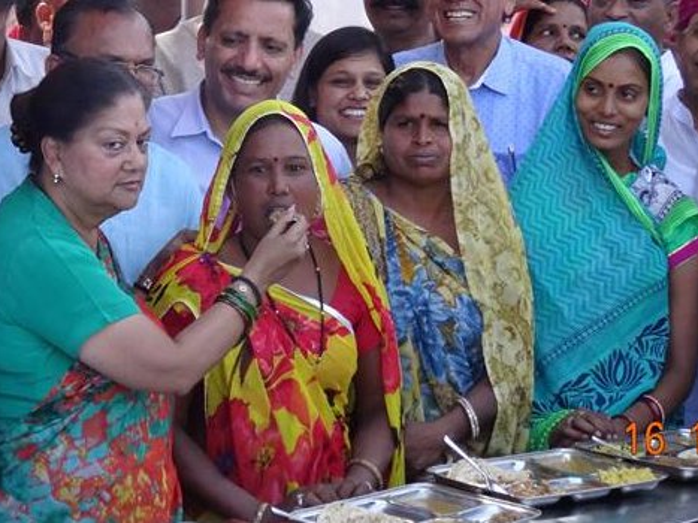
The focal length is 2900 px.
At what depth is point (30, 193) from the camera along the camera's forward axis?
5.68 m

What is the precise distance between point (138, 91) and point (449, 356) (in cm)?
158

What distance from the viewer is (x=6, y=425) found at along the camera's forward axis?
5.55m

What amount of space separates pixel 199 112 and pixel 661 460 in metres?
1.92

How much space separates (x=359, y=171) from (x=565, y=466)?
1.12 metres

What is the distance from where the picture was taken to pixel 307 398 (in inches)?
256

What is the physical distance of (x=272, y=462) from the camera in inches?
253

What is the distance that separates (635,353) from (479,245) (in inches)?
22.3

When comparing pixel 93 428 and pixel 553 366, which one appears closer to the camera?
pixel 93 428

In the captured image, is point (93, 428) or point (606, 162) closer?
point (93, 428)

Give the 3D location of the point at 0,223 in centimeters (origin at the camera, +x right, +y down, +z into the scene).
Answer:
(-67, -7, 561)

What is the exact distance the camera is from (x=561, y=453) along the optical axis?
713 centimetres

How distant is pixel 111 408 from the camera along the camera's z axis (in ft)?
18.5

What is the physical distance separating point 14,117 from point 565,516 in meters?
1.51

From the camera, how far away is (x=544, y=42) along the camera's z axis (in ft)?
34.4

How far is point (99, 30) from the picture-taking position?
774 cm

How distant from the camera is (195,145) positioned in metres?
8.19

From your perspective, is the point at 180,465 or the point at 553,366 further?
the point at 553,366

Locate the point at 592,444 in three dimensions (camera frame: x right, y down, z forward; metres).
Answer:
(0.61, 0.46, 7.24)

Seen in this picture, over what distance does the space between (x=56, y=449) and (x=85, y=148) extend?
611 mm

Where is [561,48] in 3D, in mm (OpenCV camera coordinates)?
(764, -766, 10435)
